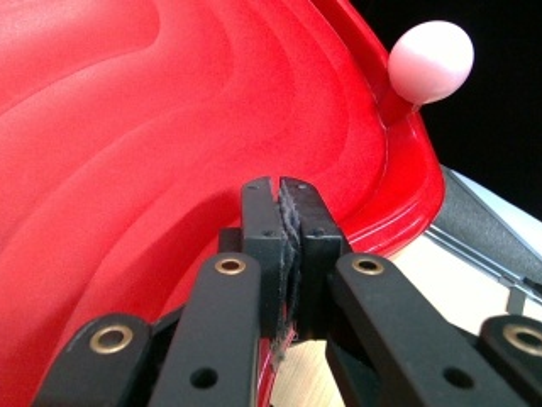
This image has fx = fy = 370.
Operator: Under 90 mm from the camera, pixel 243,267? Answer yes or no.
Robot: Yes.
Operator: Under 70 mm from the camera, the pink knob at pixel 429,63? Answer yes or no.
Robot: No.
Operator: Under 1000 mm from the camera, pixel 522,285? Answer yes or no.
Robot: Yes.
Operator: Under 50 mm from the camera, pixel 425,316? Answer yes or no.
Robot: No.
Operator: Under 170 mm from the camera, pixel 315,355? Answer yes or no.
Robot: No.
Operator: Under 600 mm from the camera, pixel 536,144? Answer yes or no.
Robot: No.
